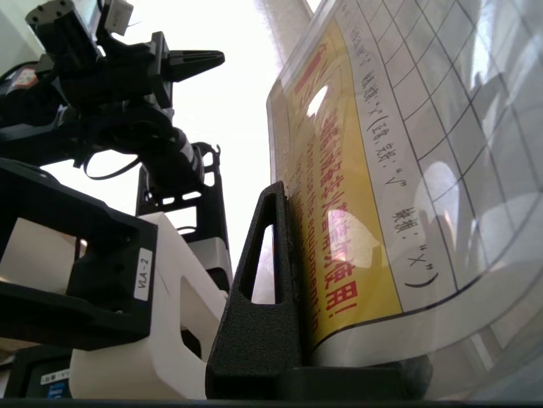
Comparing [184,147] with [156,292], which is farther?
[184,147]

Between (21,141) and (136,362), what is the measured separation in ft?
1.30

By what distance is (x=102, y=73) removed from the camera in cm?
43.0

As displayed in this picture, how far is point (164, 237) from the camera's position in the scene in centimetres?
29.3

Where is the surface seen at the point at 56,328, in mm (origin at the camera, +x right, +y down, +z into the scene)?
(-122, 70, 203)

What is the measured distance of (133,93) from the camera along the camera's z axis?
458 mm

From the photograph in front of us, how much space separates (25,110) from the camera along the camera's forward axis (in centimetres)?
44.8

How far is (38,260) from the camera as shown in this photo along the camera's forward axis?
1257 millimetres

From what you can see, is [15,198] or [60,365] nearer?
[15,198]

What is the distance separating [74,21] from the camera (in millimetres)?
385

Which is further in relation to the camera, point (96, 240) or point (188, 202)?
point (188, 202)

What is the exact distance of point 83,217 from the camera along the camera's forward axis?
0.819 ft

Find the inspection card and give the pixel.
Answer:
[413,170]

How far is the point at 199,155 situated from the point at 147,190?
0.11 meters

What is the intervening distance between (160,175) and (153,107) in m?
0.12

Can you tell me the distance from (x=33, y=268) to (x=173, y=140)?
3.513ft

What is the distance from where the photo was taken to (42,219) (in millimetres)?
239

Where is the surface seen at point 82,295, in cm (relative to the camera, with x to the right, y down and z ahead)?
(-12.8, 6.1, 24.3)
